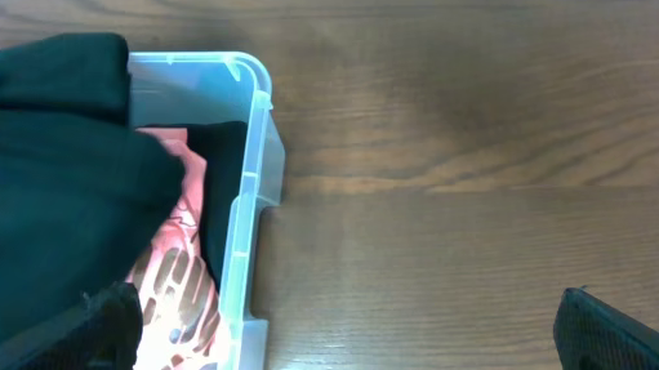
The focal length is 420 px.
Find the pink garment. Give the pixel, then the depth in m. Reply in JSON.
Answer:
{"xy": [178, 285], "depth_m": 0.313}

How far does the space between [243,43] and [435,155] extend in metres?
0.236

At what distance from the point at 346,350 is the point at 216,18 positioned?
36.6cm

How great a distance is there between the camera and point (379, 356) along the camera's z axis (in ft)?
1.189

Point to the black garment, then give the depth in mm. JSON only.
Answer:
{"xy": [29, 157], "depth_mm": 290}

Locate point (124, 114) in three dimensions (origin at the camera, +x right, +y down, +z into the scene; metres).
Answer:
(-0.147, -0.051, 0.304)

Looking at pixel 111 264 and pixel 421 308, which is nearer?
pixel 111 264

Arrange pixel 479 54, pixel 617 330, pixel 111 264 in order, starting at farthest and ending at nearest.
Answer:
pixel 479 54
pixel 111 264
pixel 617 330

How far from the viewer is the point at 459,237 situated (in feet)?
1.228

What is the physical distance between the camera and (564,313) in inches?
3.63

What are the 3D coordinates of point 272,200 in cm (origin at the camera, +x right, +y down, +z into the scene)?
(-5.0, 1.3, 38.0)

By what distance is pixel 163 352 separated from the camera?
1.016 feet

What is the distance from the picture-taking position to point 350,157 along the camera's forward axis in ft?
1.327

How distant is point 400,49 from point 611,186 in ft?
0.780

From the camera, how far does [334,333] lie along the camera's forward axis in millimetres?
372

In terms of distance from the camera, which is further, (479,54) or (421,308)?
(479,54)

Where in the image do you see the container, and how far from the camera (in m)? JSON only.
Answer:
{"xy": [249, 195], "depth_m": 0.269}

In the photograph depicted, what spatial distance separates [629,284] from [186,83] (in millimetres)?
402

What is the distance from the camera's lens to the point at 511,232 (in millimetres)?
369

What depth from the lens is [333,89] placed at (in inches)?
16.63
